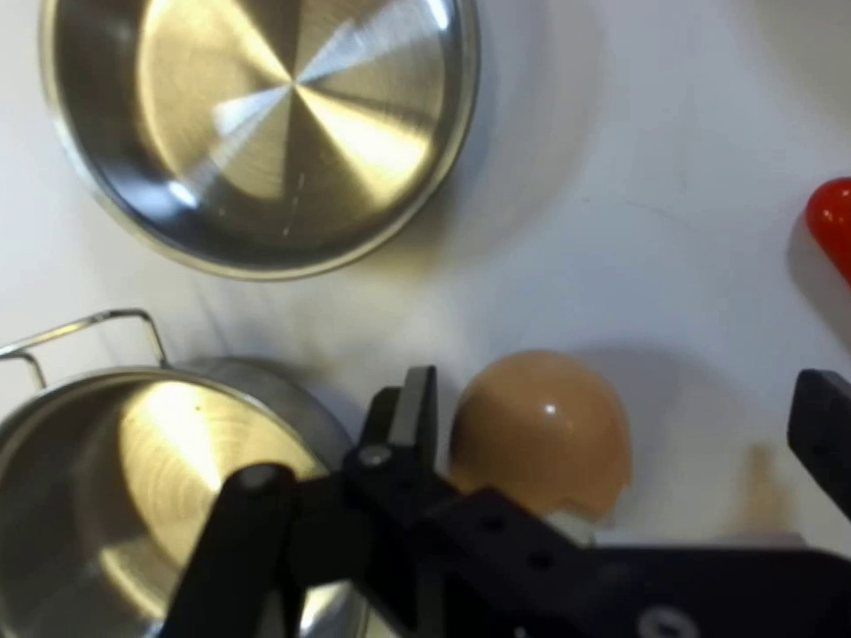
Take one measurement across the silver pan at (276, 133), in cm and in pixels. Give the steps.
True span ≈ 9.3 cm
Edges: (63, 140), (463, 140)
Span in pixels = 463 - 63 = 400 px
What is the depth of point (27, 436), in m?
0.163
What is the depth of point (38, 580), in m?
0.180
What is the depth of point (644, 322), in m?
0.174
